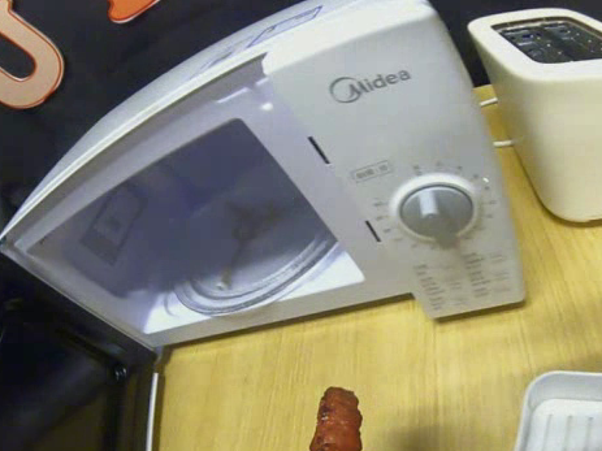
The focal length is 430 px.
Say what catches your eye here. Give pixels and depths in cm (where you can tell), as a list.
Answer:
- round glass turntable (248, 280)
- white toaster (587, 117): 23.7 cm
- microwave (359, 156): 20.7 cm

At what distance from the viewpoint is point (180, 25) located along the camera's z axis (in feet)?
2.019

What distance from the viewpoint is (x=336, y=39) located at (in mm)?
165

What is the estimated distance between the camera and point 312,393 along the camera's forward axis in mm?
318

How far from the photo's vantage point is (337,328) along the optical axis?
14.07 inches

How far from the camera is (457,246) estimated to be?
0.797 feet

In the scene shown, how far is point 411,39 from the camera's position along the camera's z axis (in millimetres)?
158

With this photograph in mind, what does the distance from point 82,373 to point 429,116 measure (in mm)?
377

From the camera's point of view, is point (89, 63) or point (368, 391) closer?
point (368, 391)

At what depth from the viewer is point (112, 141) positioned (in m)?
0.242

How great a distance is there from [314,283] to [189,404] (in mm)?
189

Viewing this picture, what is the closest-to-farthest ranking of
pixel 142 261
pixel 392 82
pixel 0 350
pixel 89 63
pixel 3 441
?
pixel 392 82 < pixel 3 441 < pixel 0 350 < pixel 142 261 < pixel 89 63

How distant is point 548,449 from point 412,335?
0.150 meters

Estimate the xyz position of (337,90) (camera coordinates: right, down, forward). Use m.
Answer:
(0.015, -0.071, 0.182)

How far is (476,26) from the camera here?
351 millimetres

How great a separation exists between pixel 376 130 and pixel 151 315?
359 mm

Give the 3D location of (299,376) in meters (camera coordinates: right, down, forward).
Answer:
(-0.001, 0.144, 0.337)

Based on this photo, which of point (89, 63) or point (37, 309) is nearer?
point (37, 309)
